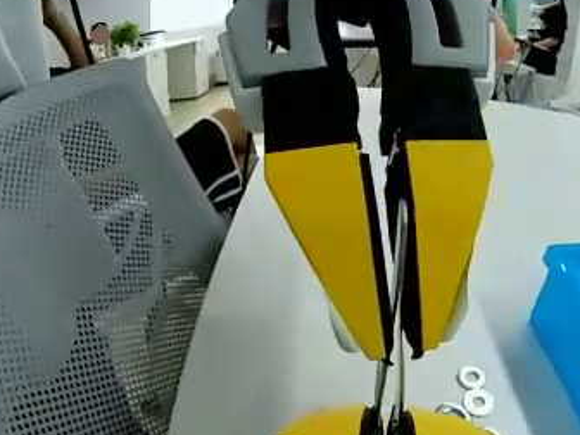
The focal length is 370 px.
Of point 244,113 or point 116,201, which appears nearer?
point 244,113

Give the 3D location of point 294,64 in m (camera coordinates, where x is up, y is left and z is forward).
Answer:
(0.037, 0.001, 0.085)

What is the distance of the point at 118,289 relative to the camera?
21.6 cm

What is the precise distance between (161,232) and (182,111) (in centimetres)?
364.6

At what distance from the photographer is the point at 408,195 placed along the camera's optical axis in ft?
0.247

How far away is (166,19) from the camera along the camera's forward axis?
4083mm

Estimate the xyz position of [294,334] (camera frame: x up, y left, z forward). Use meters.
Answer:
(-0.063, -0.001, 0.194)

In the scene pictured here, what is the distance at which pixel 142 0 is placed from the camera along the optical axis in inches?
154.49

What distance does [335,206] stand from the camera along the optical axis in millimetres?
74

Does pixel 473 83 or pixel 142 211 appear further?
pixel 142 211

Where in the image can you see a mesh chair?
[9, 342]

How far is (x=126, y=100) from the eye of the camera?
23.1 centimetres

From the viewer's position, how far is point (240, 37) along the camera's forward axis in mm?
89

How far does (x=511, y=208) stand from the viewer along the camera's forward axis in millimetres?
299

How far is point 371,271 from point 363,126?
464 mm

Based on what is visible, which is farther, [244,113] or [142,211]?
[142,211]

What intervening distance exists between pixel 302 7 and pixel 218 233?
22.1 centimetres

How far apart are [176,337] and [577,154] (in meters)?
0.590
